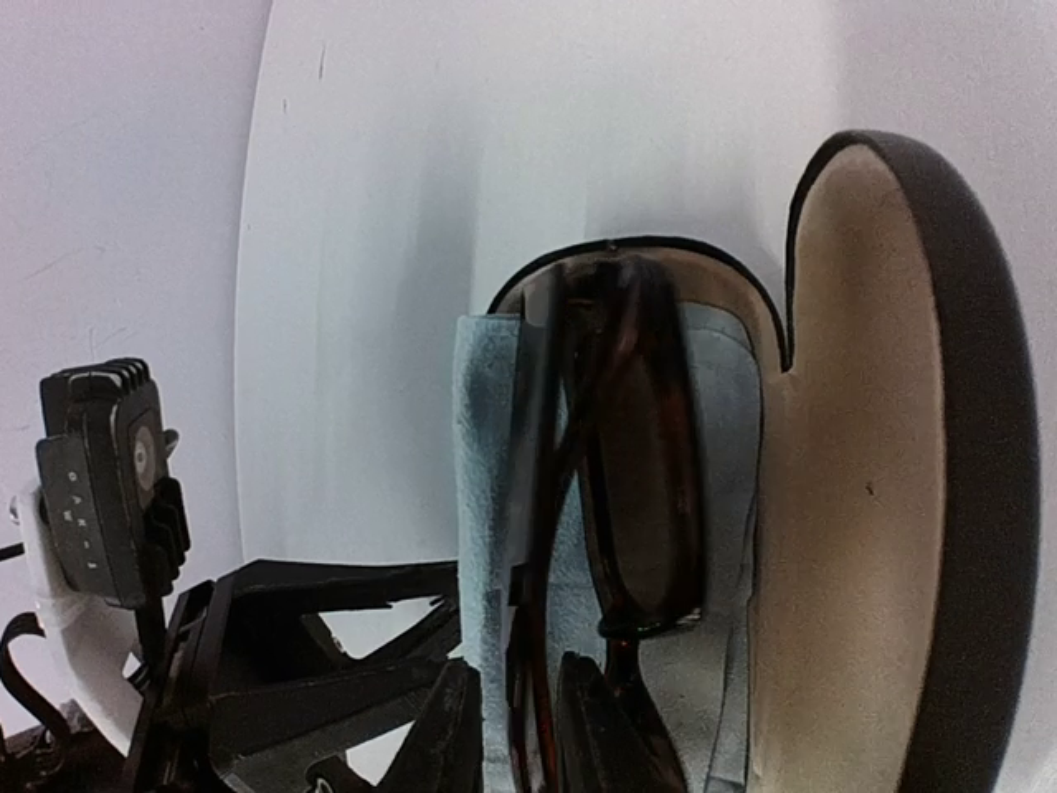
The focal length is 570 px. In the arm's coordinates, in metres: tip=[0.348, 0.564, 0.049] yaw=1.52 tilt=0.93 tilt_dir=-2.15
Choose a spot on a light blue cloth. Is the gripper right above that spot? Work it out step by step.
Light blue cloth: at (696, 669)
Spot straight below the gripper: (543, 671)
Gap right in the picture ≈ 0.018 m
Gap up in the picture ≈ -0.004 m
Picture right, in the arm's axes = (cos(yaw), sin(yaw)) = (cos(1.52), sin(1.52)) = (0.051, 0.999)
Picture up, in the arm's axes = (-sin(yaw), cos(yaw)) = (-0.999, 0.051)
Move = gap right × picture right + gap up × picture up = 0.018 × (0.051, 0.999) + (-0.004) × (-0.999, 0.051) = (0.005, 0.018) m
New position = tip + move = (0.348, 0.564) + (0.005, 0.018) = (0.353, 0.582) m
Length of the move = √(0.005² + 0.018²) = 0.019 m
Lined up (within 0.02 m)? 0.019 < 0.02, so yes
